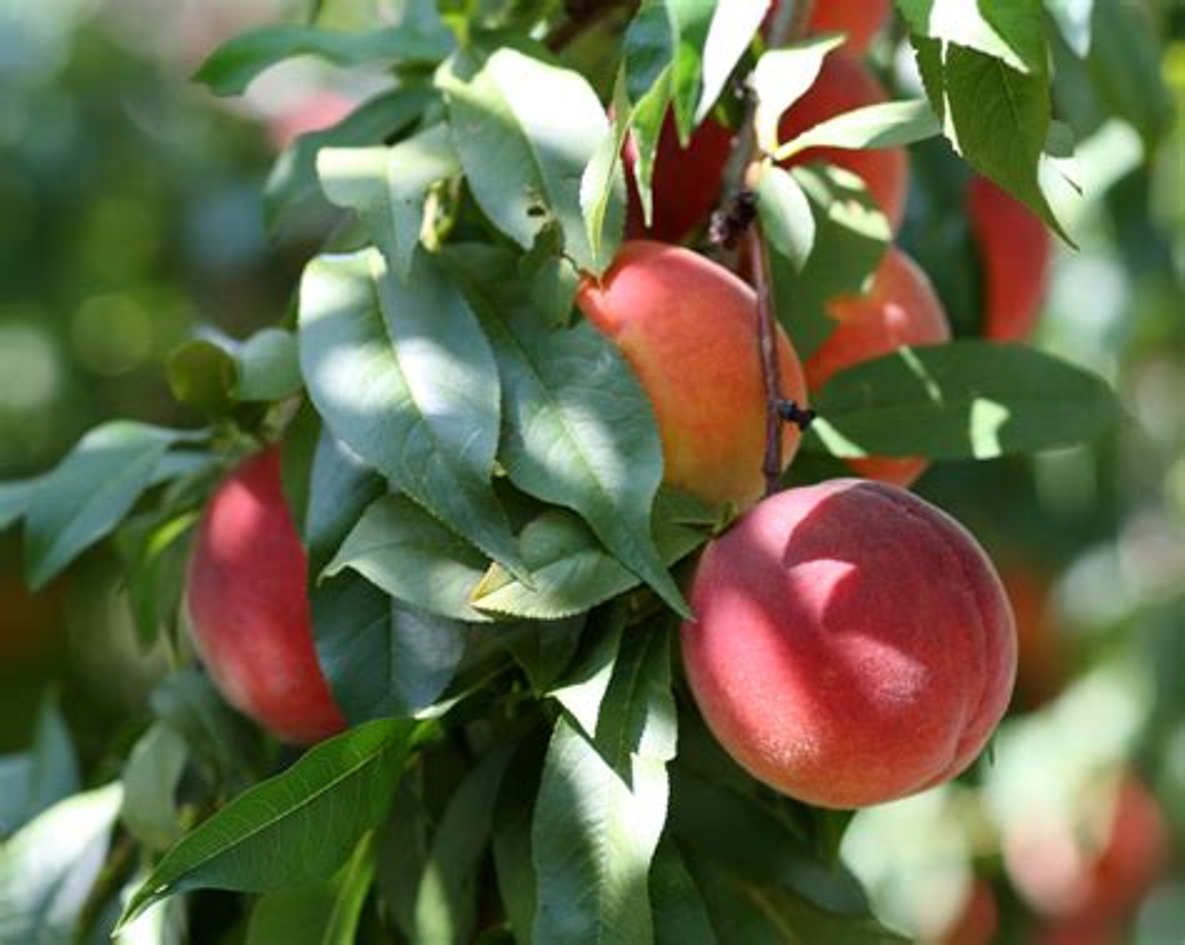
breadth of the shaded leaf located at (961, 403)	3 cm
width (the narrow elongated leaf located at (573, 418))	3 cm
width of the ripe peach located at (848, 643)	7 cm
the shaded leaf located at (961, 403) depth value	81 cm
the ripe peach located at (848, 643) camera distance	70 cm
